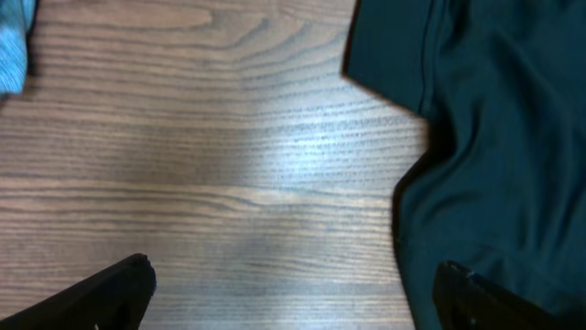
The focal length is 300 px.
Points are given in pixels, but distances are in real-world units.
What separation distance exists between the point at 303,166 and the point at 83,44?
170 millimetres

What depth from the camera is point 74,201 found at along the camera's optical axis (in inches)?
7.83

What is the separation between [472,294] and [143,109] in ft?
0.685

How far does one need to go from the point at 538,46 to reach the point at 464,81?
72mm

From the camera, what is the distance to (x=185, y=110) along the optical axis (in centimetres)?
20.7

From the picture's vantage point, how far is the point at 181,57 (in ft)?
0.673

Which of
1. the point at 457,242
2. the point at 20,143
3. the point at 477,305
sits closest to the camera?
the point at 477,305

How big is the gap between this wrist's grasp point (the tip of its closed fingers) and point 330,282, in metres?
0.142

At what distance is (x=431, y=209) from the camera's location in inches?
9.12

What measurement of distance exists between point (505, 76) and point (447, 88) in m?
0.052

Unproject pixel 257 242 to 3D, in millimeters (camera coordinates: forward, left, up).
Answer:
(215, 26, -55)

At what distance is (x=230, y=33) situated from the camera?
209 millimetres

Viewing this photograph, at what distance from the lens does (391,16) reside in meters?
0.223

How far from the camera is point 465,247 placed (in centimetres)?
23.6

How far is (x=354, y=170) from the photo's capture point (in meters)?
0.223

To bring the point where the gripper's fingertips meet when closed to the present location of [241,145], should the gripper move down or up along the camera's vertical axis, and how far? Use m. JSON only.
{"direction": "up", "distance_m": 0.048}

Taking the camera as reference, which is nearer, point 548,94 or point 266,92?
point 266,92

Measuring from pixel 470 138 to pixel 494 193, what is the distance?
5.0 centimetres

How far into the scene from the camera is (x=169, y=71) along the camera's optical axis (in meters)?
0.204

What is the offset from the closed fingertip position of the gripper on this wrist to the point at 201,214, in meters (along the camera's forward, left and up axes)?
(0.115, 0.064, 0.000)

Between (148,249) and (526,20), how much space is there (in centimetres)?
34.0

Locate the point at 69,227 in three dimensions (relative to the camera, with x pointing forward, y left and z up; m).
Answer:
(0.199, 0.152, -0.042)

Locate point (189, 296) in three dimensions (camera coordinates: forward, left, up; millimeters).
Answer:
(210, 75, -93)

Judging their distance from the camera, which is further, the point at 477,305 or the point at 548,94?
the point at 548,94

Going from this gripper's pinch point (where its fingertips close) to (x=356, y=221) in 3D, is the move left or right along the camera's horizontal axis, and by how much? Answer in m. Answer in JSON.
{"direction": "right", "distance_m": 0.048}

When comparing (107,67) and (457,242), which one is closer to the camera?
(107,67)

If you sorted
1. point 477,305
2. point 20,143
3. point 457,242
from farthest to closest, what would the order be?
point 457,242
point 20,143
point 477,305
